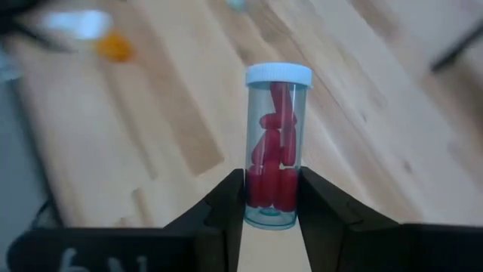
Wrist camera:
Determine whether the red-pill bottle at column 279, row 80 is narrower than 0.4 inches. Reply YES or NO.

NO.

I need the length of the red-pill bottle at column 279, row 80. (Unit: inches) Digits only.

2.5

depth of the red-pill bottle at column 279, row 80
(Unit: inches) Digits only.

3.5

